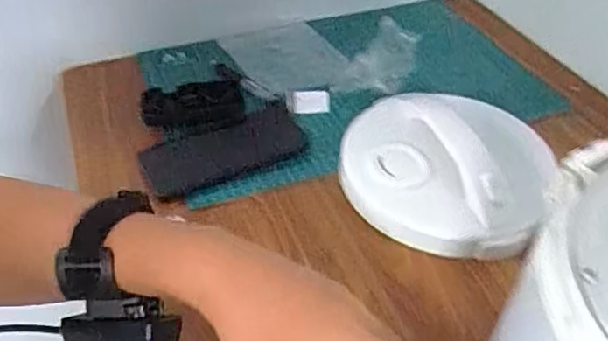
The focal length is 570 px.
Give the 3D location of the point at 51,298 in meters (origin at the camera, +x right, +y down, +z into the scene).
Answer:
(-0.156, 0.079, 0.353)

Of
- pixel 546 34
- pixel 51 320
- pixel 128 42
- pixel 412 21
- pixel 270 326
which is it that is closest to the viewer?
pixel 270 326

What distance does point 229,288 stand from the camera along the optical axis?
299 mm

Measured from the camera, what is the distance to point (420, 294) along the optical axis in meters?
0.47

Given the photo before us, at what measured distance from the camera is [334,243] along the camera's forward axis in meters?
0.50

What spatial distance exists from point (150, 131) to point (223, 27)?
25.8 cm

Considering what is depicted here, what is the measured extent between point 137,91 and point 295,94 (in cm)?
17.1

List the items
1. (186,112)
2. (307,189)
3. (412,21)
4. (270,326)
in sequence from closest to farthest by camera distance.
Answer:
1. (270,326)
2. (307,189)
3. (186,112)
4. (412,21)

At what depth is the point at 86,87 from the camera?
0.67 metres

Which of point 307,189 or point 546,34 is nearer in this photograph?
point 307,189

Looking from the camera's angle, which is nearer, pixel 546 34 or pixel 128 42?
pixel 128 42

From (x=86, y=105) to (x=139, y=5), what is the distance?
195 mm

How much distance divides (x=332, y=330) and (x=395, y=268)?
0.649ft

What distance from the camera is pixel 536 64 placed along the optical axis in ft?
2.32

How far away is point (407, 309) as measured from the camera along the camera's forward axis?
0.47 m

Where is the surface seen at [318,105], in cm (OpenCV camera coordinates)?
(1.7, -7.3, 64.1)

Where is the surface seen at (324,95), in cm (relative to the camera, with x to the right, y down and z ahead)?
(2.3, -8.4, 64.3)

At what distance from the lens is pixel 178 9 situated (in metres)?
0.77

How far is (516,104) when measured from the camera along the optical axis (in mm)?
700

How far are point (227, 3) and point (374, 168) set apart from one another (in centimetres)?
33.8

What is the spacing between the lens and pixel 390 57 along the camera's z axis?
0.68 meters

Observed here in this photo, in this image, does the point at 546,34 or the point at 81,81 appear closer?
the point at 81,81
